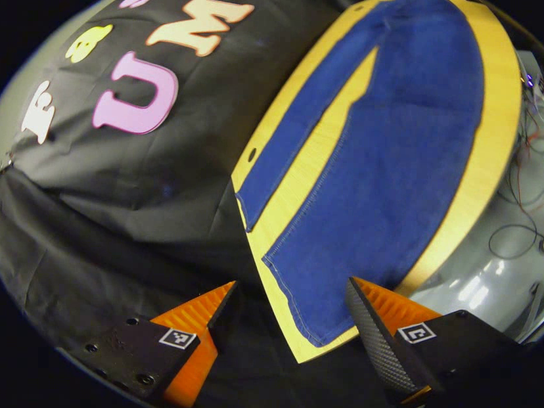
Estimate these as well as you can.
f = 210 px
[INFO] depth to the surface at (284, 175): 41.8 centimeters
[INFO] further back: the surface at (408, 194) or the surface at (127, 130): the surface at (127, 130)
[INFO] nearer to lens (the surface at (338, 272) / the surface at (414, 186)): the surface at (414, 186)
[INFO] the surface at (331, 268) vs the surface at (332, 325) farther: the surface at (331, 268)
